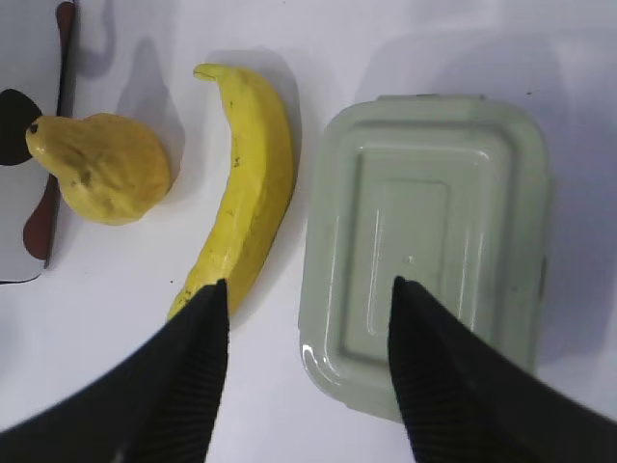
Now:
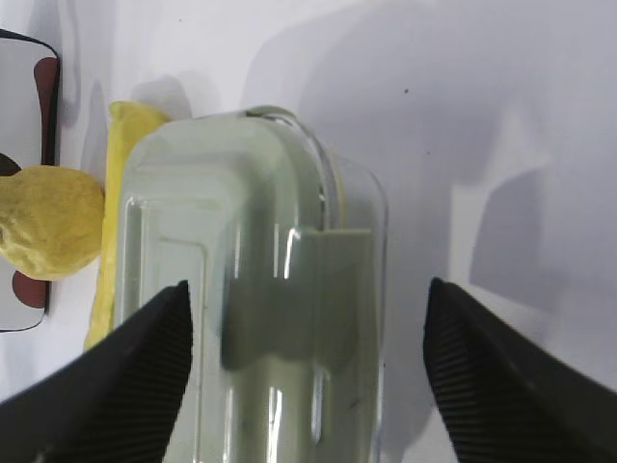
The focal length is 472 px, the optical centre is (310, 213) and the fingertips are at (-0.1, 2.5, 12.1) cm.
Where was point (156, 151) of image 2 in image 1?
[386, 115]
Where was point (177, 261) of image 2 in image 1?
[412, 195]
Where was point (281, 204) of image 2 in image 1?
[527, 158]
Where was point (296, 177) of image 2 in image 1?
[542, 142]
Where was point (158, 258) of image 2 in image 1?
[384, 193]
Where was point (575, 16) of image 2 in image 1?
out of view
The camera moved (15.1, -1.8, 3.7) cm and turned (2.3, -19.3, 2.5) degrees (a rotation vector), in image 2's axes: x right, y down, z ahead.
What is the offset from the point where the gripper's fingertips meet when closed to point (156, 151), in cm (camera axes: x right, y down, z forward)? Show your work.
Match in image 1: (386, 115)
Lens distortion: small
With the camera's turn undone = (386, 115) rotated by (-2.3, 19.3, -2.5) degrees = (559, 117)
Disparity in x = 559 - 156 = 403 px
Pixels from centre = 559 - 310 = 249 px
Depth = (focal length * move right - pixels from centre * move ahead) / disparity = (472 * 15.1 - 249 * 3.7) / 403 = (7127.2 - 921.3) / 403 = 6205.9 / 403 = 15.4 cm
Right of the camera = (x - centre x) * depth / focal length = (156 - 310) * 15.4 / 472 = -5.0 cm
Down from the camera = (y - centre y) * depth / focal length = (151 - 213) * 15.4 / 472 = -2.0 cm
Offset = (right, down, depth) - fingertips = (-5.0, -2.0, 15.4) - (-0.1, 2.5, 12.1) = (-4.9, -4.5, 3.3) cm
Would the fingertips close on that exact spot? no
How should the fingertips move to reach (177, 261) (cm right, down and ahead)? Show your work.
Match in image 1: (412, 195)
Lens distortion: small
With the camera's turn undone = (412, 195) rotated by (-2.3, 19.3, -2.5) degrees = (598, 204)
Disparity in x = 598 - 177 = 421 px
Pixels from centre = 598 - 310 = 288 px
Depth = (focal length * move right - pixels from centre * move ahead) / disparity = (472 * 15.1 - 288 * 3.7) / 421 = (7127.2 - 1065.6) / 421 = 6061.6 / 421 = 14.4 cm
Right of the camera = (x - centre x) * depth / focal length = (177 - 310) * 14.4 / 472 = -4.1 cm
Down from the camera = (y - centre y) * depth / focal length = (261 - 213) * 14.4 / 472 = 1.5 cm
Offset = (right, down, depth) - fingertips = (-4.1, 1.5, 14.4) - (-0.1, 2.5, 12.1) = (-4.0, -1.0, 2.3) cm
Would the fingertips close on that exact spot? no
